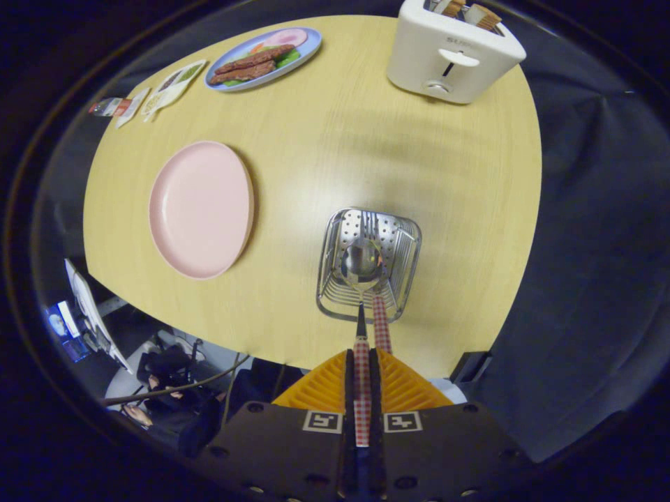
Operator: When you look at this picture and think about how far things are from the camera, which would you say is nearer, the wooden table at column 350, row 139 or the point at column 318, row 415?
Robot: the point at column 318, row 415
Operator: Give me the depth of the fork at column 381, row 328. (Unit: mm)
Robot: about 155 millimetres
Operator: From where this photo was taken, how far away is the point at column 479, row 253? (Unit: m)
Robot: about 0.254 metres
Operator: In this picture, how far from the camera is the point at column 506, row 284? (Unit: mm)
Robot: about 256 millimetres
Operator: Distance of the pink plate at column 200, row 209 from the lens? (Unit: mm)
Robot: about 281 millimetres
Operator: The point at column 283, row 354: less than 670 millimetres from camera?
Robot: yes
